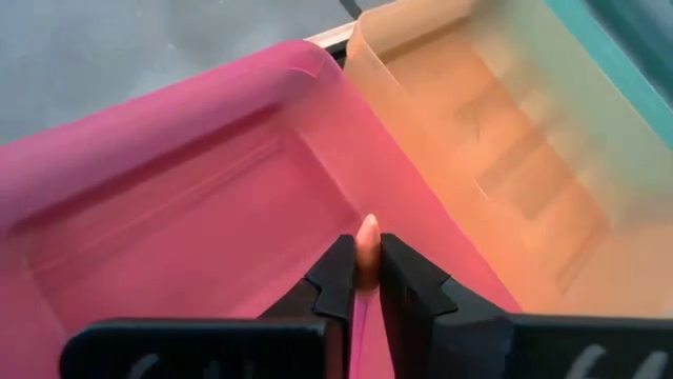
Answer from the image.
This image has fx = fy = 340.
the spot at <623, 228> range from camera - 30.6 cm
closer: the spot at <506, 246> or the spot at <298, 227> - the spot at <298, 227>
distance from camera to the spot at <515, 32> - 30.3 cm
proximity winner the spot at <176, 62> vs the spot at <279, 334> - the spot at <279, 334>
distance between the spot at <623, 228> and the spot at <48, 123> - 44.3 cm
3D dist the spot at <176, 62> to the spot at <279, 334> - 24.0 cm
depth reading for the spot at <48, 123> - 19.0 cm
Euclidean distance the spot at <506, 246> to the spot at <298, 227> - 16.4 cm
